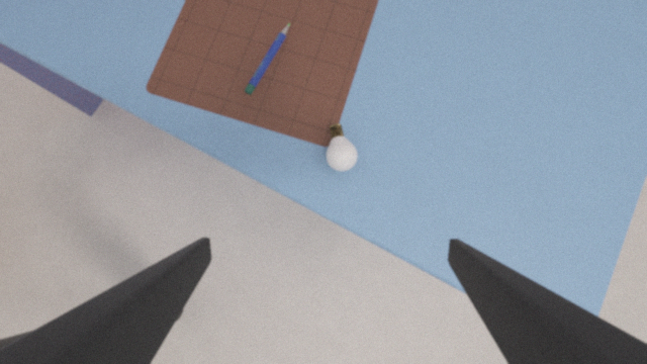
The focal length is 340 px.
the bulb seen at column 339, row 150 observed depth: 39.8 cm
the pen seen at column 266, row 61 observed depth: 45.0 cm
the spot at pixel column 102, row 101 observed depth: 116.5 cm
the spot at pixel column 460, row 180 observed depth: 43.3 cm
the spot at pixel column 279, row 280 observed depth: 105.6 cm
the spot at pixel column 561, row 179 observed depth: 43.6 cm
